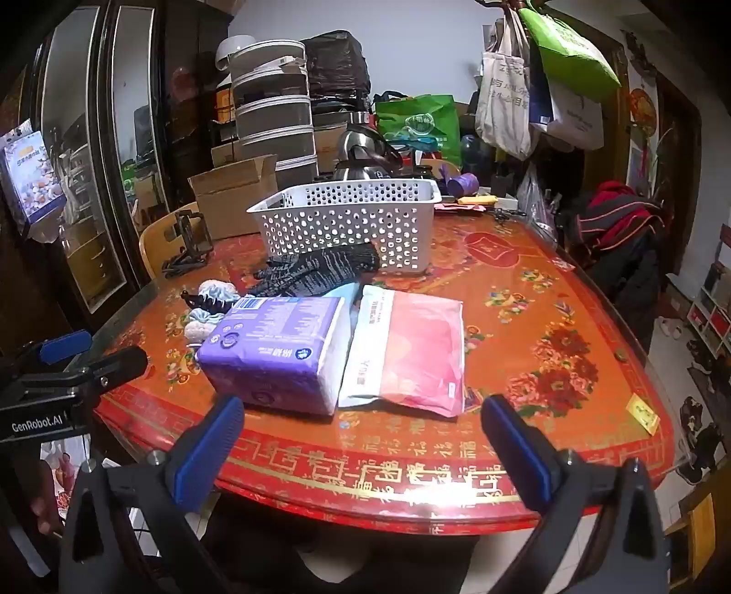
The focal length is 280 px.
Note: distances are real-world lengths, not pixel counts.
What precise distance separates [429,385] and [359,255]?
195mm

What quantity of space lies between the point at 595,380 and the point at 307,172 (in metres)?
0.85

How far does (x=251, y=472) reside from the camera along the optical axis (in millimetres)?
199

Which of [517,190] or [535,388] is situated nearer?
[535,388]

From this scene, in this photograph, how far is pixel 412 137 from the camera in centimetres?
104.9

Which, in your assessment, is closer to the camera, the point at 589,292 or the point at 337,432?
the point at 337,432

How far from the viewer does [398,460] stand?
0.671ft

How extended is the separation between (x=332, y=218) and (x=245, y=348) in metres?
0.24

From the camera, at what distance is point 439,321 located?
28.8 cm

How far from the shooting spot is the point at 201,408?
0.832ft

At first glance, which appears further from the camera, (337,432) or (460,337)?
(460,337)

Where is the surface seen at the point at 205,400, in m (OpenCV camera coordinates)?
(-0.172, 0.095, 0.263)

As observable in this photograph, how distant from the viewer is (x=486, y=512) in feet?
0.51

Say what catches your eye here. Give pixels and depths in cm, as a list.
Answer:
- purple tissue pack (274,347): 21.3 cm
- light blue scrunchie (215,293): 31.7 cm
- pink-white flat pack (407,347): 26.5 cm
- red patterned table (548,320): 32.0 cm
- white perforated basket (347,220): 38.1 cm

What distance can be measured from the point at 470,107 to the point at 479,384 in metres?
1.56

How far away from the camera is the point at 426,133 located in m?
1.03

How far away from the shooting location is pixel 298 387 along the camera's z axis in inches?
8.32

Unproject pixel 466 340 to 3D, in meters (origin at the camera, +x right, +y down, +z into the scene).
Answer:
(0.121, 0.031, 0.309)
